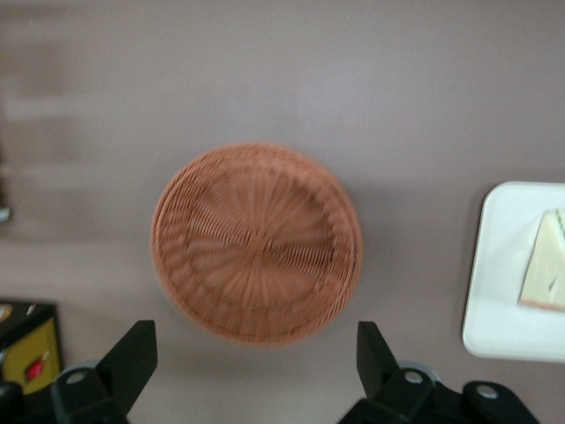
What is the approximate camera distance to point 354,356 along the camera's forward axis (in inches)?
21.78

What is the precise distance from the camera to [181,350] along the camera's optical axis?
0.579 m

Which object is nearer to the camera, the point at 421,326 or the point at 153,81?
the point at 153,81

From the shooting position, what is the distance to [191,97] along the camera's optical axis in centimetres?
48.6

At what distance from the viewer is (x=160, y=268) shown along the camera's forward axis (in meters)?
0.490

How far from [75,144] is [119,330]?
313 millimetres

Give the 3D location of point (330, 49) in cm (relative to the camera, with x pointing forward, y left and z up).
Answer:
(45.7, -6.1, 22.5)

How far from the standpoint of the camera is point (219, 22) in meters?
0.462

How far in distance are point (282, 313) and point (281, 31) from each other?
0.401m

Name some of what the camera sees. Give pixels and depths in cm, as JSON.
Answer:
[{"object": "sandwich", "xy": [546, 274], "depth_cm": 49.5}, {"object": "basket", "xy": [256, 243], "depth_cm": 51.4}]

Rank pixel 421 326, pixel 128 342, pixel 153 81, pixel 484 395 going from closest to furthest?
pixel 484 395 → pixel 128 342 → pixel 153 81 → pixel 421 326

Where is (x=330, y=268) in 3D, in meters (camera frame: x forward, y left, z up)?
(0.504, -0.067, -0.076)

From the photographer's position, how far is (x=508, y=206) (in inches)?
18.83

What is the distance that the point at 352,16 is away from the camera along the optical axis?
446mm

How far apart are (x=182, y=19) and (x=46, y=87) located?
22.8cm

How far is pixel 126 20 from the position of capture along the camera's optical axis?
471 mm

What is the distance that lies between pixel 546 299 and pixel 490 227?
0.463 ft
